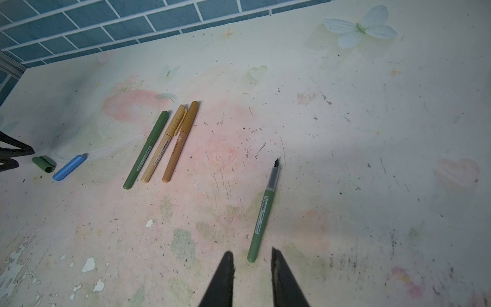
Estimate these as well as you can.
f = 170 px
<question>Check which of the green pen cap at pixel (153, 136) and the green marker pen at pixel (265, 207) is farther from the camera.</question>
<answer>The green pen cap.</answer>
